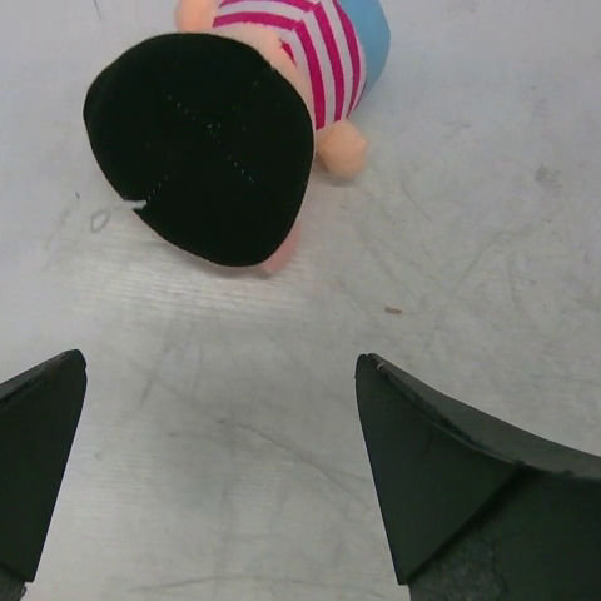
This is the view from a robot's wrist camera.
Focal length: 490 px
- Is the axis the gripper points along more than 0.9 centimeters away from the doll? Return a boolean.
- true
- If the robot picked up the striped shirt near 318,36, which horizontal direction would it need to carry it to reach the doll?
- left
